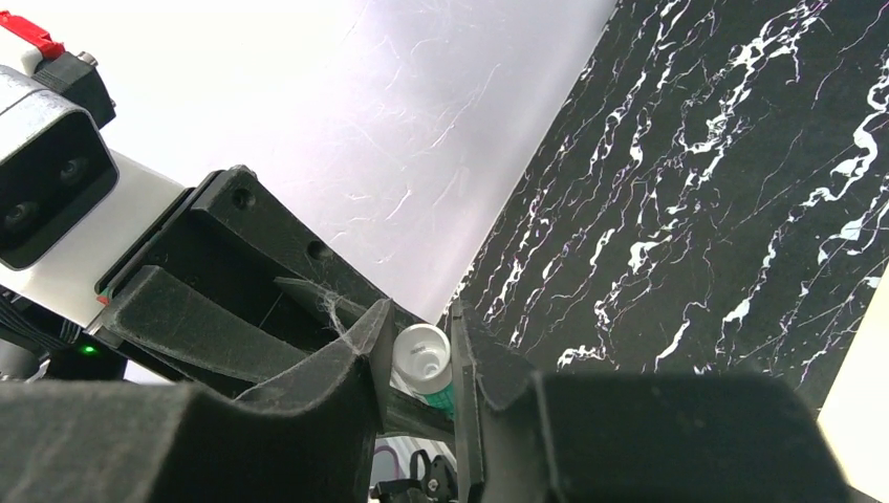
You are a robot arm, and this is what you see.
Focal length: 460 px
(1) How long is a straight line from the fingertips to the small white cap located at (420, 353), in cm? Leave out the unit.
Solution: 1.4
